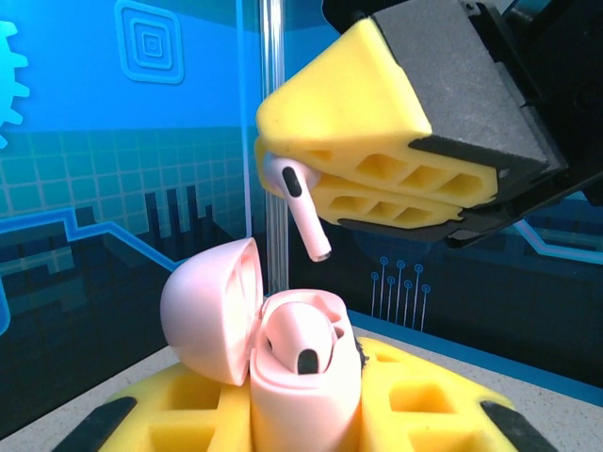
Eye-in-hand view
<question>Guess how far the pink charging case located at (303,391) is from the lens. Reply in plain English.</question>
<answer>In this image, the depth of the pink charging case located at (303,391) is roughly 5.7 cm.</answer>
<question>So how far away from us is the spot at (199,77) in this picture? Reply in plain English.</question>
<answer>Relative to the camera, the spot at (199,77) sits at a depth of 67.5 cm.</answer>
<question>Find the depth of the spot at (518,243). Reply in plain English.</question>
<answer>The camera is separated from the spot at (518,243) by 60.8 cm.</answer>
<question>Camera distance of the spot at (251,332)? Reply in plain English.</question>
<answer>The estimated depth of the spot at (251,332) from the camera is 7.1 cm.</answer>
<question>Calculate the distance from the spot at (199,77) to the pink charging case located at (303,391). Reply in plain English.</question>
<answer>From the spot at (199,77) to the pink charging case located at (303,391) it is 71.2 cm.</answer>
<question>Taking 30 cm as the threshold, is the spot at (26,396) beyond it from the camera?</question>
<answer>Yes.</answer>
